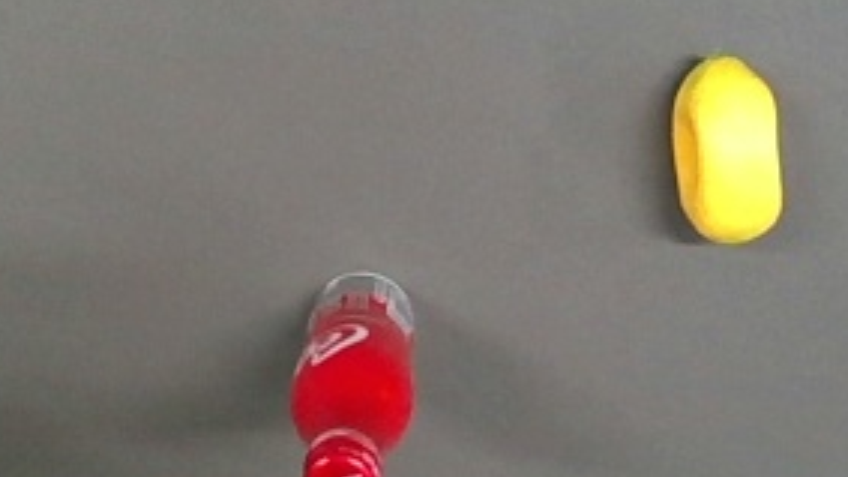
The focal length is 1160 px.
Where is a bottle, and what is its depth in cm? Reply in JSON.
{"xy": [355, 394], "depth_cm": 45.5}
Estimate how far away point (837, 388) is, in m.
0.591
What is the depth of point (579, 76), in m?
0.546
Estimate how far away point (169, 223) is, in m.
0.576
